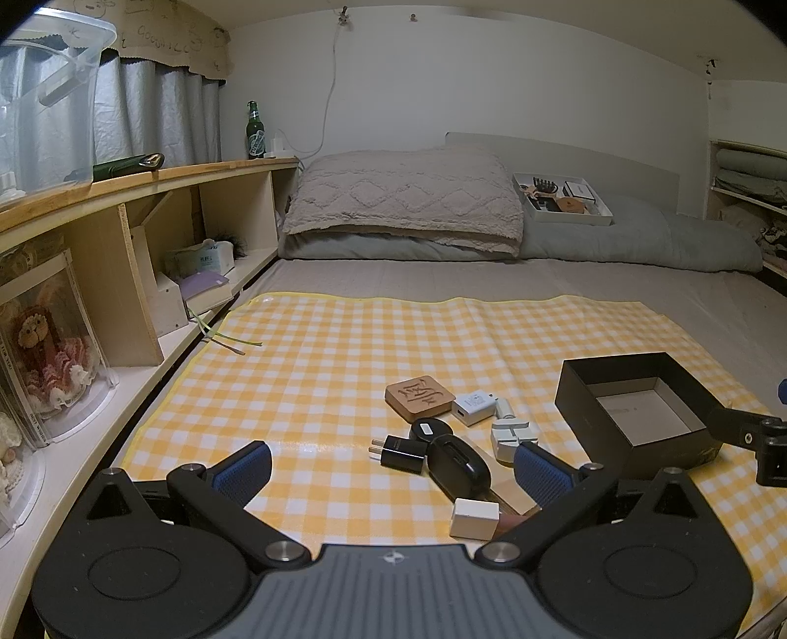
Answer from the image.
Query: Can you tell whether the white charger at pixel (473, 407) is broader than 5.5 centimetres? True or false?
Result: False.
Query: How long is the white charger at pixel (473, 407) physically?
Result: 5.8 centimetres.
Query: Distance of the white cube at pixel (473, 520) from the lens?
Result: 28.6 centimetres.
